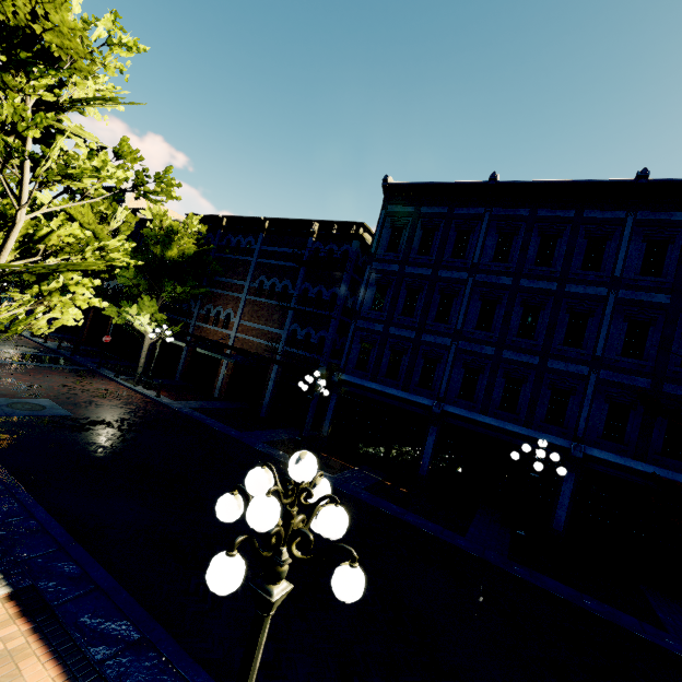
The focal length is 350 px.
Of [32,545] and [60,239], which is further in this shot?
[60,239]

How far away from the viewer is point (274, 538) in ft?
8.99

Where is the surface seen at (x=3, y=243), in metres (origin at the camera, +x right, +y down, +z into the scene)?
(-7.31, -2.13, 7.58)

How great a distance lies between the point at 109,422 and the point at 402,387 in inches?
467

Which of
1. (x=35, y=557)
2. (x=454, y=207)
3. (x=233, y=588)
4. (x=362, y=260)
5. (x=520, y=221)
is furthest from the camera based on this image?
(x=362, y=260)

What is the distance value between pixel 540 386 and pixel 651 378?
3.33 m

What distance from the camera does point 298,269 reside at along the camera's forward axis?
68.8 ft

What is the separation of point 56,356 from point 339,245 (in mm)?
19019

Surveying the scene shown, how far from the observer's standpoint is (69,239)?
9.37 meters

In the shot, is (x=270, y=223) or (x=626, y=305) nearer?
(x=626, y=305)

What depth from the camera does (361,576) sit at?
2547 mm

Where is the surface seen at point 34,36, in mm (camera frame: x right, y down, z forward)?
(-6000, -5969, 6823)

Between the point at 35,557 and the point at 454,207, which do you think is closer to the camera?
the point at 35,557

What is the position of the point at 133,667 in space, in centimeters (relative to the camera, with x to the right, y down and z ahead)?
(-267, 420, 452)

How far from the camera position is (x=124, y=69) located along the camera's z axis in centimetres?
780

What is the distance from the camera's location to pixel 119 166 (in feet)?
31.4

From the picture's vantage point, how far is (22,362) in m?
18.5

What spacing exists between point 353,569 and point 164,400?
1798cm

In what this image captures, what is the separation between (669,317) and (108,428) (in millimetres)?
19942

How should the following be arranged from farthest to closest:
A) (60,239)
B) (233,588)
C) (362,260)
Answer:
(362,260) → (60,239) → (233,588)

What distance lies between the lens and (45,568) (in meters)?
5.67

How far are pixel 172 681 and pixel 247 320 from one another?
19010 mm

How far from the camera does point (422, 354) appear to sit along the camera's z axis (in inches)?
619
